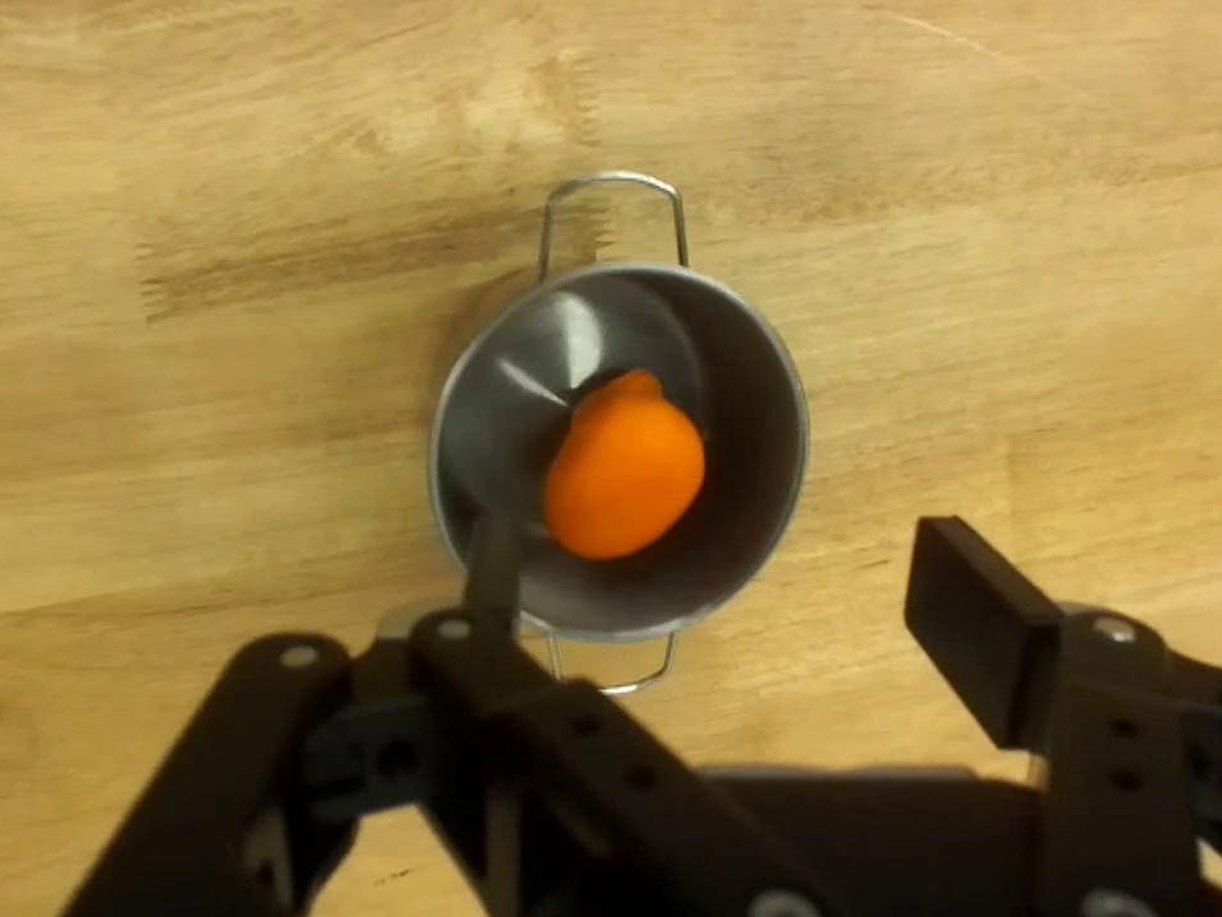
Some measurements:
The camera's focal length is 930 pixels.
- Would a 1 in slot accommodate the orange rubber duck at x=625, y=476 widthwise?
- nope
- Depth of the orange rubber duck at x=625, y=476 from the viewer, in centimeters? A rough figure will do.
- 26 cm or so.
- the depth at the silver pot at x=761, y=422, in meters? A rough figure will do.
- 0.26 m from the camera.
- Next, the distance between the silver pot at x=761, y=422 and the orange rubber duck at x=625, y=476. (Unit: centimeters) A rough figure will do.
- 4 cm
